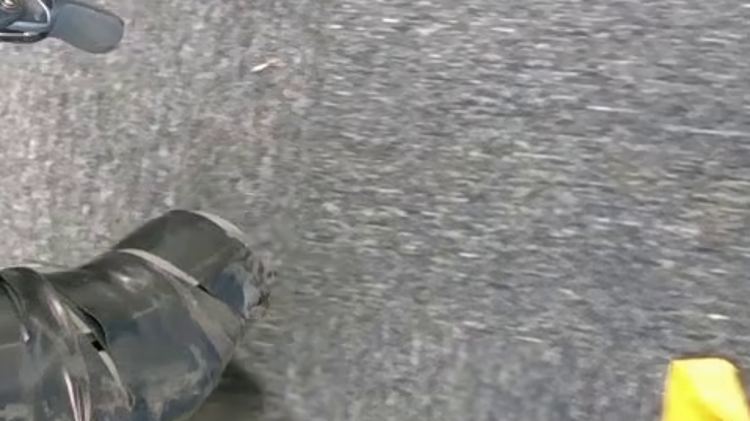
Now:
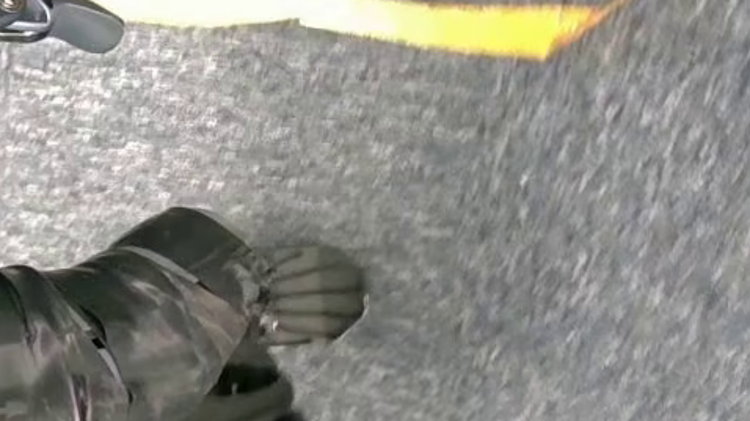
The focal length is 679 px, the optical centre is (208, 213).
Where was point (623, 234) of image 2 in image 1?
out of view
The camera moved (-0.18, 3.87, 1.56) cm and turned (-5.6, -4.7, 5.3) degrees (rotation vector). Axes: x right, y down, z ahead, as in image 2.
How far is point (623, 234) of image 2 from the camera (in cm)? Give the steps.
Same point in image 1: out of view, so can't triangulate
Depth: about 19.3 cm
